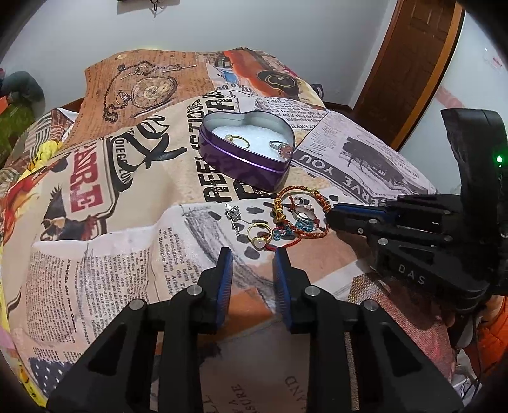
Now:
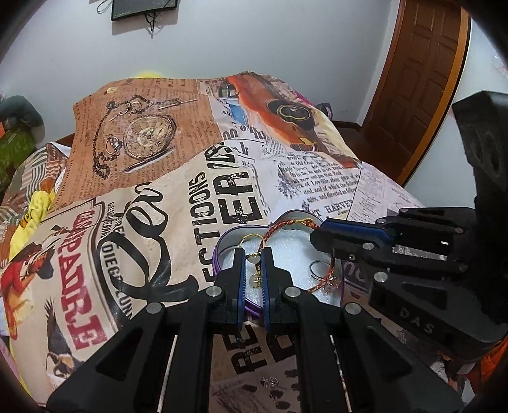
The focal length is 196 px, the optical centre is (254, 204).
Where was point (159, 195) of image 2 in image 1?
[163, 118]
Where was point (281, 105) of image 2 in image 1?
[270, 75]
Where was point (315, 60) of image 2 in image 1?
[309, 43]
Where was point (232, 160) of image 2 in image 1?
[221, 96]
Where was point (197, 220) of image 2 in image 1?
[191, 119]
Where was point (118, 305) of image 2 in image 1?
[119, 178]
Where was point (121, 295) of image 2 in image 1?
[123, 171]
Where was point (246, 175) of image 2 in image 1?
[230, 101]
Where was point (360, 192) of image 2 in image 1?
[324, 123]
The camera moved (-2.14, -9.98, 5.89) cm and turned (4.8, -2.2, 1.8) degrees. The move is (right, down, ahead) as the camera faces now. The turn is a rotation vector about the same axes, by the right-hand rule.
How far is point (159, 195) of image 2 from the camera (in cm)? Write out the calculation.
In image 1: (163, 118)
Lens distortion: too large to triangulate
Estimated depth ≈ 22.6 cm
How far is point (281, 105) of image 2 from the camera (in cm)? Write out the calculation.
In image 1: (270, 75)
Lens distortion: too large to triangulate
Estimated depth ≈ 55.9 cm
